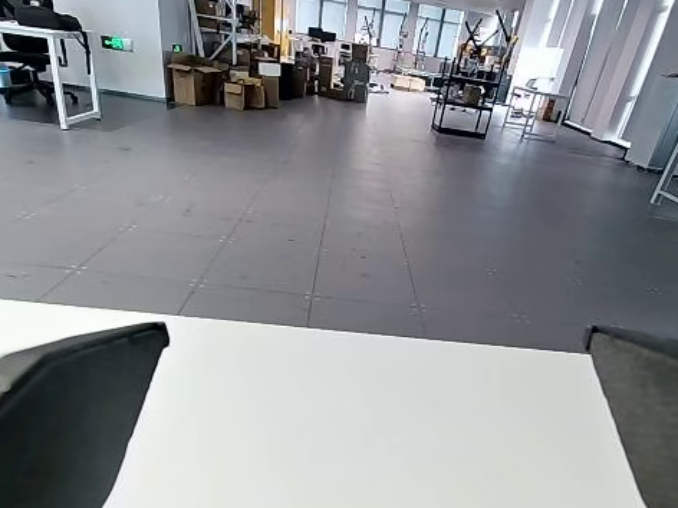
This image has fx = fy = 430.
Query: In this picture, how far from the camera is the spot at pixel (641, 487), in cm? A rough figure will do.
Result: Around 7 centimeters.
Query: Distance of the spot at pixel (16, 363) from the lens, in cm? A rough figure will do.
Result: Depth: 7 centimeters.
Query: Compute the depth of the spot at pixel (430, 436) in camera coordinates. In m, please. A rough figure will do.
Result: Close to 0.33 meters.
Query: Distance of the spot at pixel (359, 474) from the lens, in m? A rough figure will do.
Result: 0.29 meters from the camera.
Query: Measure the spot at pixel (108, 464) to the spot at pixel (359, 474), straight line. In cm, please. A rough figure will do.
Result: roughly 25 centimeters
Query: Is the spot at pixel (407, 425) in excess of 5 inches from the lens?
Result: Yes.
